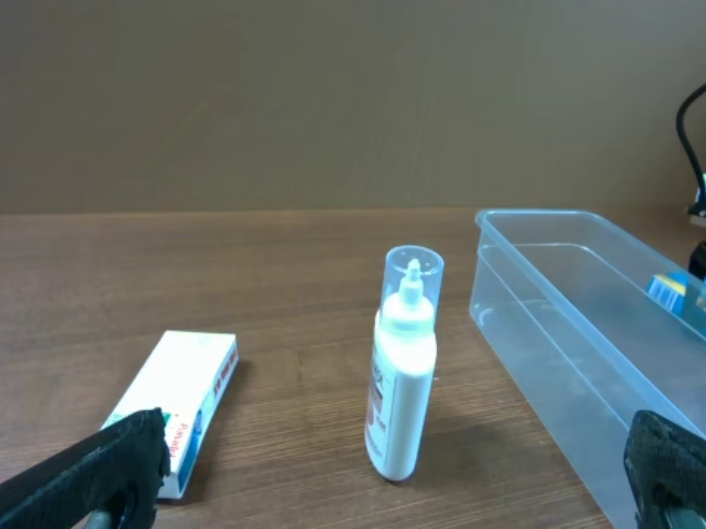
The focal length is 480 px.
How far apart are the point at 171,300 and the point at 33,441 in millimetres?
159

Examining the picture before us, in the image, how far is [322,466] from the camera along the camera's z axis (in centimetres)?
29.2

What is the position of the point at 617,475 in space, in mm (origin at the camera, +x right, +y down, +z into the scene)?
(151, 121, 258)

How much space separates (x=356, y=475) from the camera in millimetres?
288

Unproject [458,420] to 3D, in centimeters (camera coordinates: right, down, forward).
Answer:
(7.4, 11.0, 32.9)

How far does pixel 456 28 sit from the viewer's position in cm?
56.3

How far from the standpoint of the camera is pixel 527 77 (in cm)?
61.4

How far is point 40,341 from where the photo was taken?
14.96 inches

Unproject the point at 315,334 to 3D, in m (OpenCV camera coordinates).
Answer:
(-0.030, 0.059, 0.406)

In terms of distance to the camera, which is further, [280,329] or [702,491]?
[280,329]

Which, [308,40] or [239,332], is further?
[308,40]

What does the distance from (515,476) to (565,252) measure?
0.229 m

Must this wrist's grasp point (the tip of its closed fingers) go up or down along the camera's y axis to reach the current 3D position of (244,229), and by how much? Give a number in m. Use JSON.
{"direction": "up", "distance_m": 0.074}

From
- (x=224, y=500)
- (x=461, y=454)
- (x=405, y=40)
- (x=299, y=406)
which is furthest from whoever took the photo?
(x=405, y=40)

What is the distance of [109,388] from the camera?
1.117ft

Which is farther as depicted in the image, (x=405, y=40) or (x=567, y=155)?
(x=567, y=155)

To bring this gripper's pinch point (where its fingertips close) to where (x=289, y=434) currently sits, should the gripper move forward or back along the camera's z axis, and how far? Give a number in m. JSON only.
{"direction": "forward", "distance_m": 0.217}

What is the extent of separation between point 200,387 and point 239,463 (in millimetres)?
52

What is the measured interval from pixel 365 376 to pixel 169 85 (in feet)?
1.261

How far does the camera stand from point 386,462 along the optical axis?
27.8 centimetres

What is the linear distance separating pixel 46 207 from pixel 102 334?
0.857 ft

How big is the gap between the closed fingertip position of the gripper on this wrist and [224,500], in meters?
0.215

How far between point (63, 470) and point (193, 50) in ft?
1.738

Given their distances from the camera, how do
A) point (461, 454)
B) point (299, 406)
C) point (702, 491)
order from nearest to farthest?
1. point (702, 491)
2. point (461, 454)
3. point (299, 406)

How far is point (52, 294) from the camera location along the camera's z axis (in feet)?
1.429

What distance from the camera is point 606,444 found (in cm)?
26.5

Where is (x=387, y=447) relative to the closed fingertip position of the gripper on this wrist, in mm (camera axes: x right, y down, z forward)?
(12, 70, 176)
